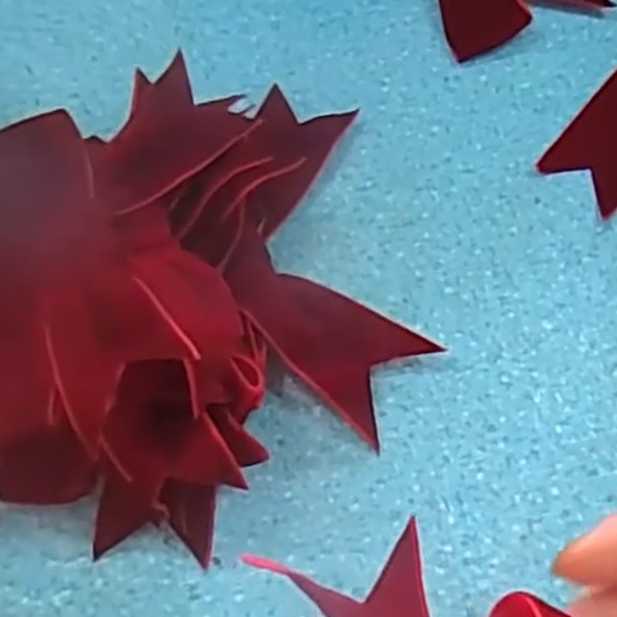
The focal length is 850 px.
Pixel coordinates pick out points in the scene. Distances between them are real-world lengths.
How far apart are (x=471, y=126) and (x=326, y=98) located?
0.065 meters

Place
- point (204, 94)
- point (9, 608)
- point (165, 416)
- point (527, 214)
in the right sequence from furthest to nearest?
point (204, 94), point (527, 214), point (9, 608), point (165, 416)

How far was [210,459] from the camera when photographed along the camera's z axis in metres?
0.277

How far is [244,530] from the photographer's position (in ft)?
1.005

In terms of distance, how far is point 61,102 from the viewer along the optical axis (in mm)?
387

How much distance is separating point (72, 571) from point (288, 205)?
0.507 feet

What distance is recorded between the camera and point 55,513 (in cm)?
31.7

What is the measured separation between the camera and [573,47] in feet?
1.190

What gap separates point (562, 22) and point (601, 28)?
0.018 metres

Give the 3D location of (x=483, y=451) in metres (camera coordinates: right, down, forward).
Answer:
(0.063, 0.051, 0.305)

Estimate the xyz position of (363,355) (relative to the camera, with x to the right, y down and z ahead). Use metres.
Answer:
(0.021, 0.017, 0.315)

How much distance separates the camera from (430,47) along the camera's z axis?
1.218 feet

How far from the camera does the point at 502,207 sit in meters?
0.339

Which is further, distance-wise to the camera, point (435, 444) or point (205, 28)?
point (205, 28)

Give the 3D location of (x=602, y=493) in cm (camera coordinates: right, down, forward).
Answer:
(10.3, 6.5, 29.4)

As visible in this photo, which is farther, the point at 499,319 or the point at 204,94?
the point at 204,94

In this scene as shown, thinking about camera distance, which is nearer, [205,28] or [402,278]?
[402,278]

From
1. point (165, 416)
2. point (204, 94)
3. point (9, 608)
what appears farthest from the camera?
point (204, 94)

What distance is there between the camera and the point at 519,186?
34.2 cm

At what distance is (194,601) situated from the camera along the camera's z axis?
0.986 ft

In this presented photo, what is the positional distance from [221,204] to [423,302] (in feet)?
0.282

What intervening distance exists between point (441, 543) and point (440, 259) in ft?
0.353

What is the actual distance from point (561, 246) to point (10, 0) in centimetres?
28.1
